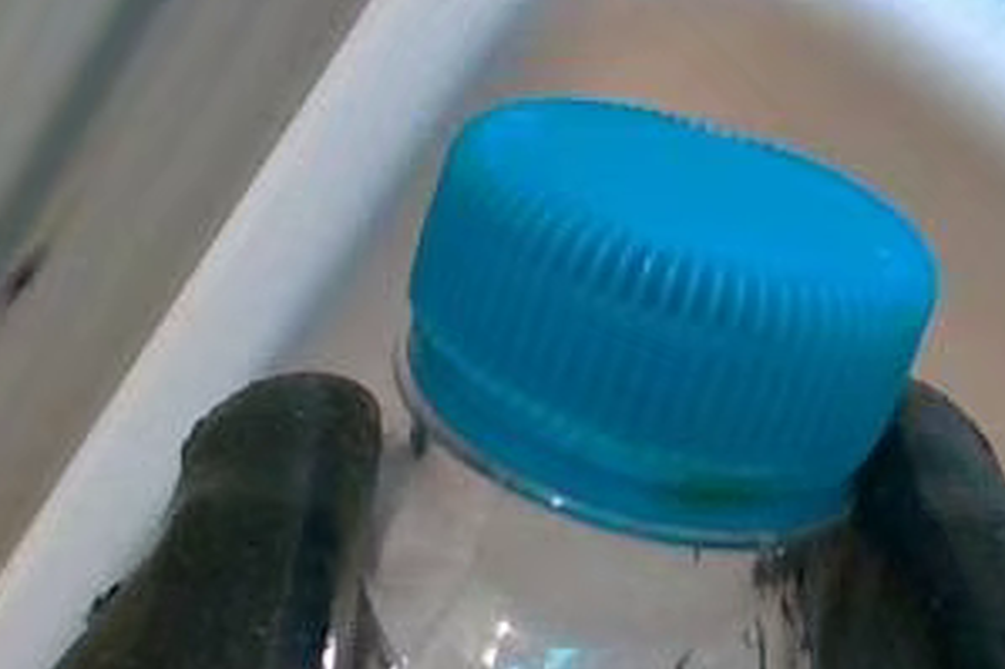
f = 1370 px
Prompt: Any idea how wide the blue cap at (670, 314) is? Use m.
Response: To grasp the blue cap at (670, 314), the gripper must open about 0.029 metres.

